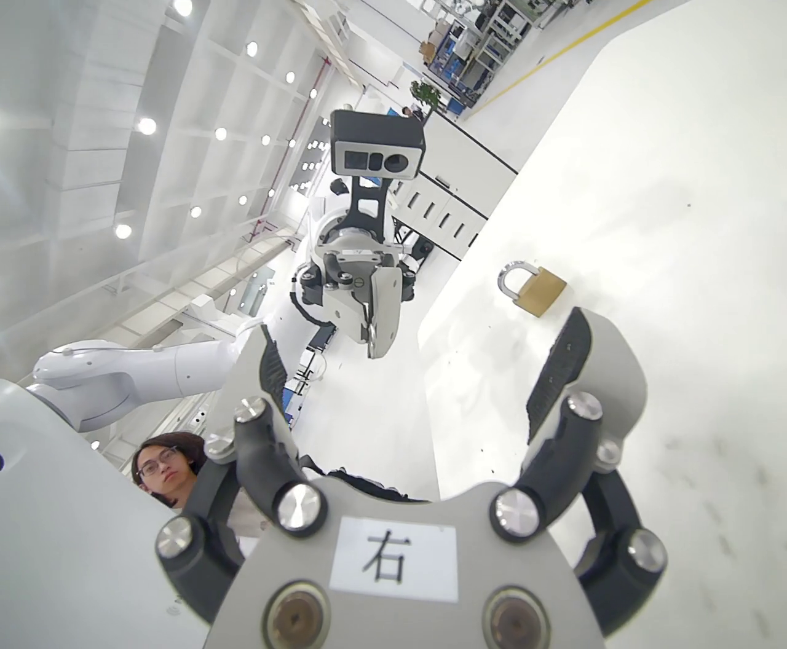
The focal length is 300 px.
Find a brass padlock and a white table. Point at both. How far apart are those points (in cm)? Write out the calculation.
Brass padlock: pixel (535, 289), depth ≈ 28.1 cm
White table: pixel (652, 184), depth ≈ 23.4 cm
Gap across the image ≈ 11.6 cm
Depth gap = 28.1 − 23.4 = 4.7 cm
Distance = √(gap across the image² + depth gap²) = √(11.6² + 4.7²) = 12.5 cm
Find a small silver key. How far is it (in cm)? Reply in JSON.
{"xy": [372, 332], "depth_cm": 17.4}
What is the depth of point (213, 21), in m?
2.913
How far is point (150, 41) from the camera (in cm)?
244.6
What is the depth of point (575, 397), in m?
0.072
